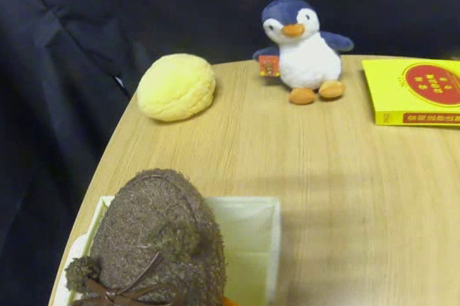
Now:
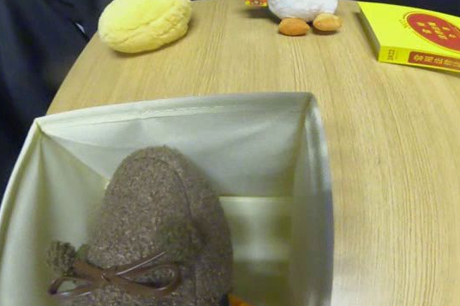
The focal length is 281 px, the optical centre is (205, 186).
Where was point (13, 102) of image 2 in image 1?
[61, 150]
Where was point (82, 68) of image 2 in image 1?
[125, 131]
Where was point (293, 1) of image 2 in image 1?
[300, 72]
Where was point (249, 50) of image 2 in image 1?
[264, 121]
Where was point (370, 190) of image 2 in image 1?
[353, 244]
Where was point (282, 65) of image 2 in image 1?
[290, 136]
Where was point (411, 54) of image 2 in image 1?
[405, 115]
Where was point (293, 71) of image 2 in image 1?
[299, 142]
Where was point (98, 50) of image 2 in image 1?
[137, 116]
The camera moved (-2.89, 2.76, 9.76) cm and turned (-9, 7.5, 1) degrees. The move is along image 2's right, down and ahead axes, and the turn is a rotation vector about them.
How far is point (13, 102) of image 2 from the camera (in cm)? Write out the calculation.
Same point in image 1: (61, 150)
Lens distortion: too large to triangulate
Depth ≈ 71.5 cm
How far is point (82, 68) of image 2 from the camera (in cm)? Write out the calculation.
Same point in image 1: (125, 131)
Lens distortion: too large to triangulate
Depth ≈ 48.8 cm
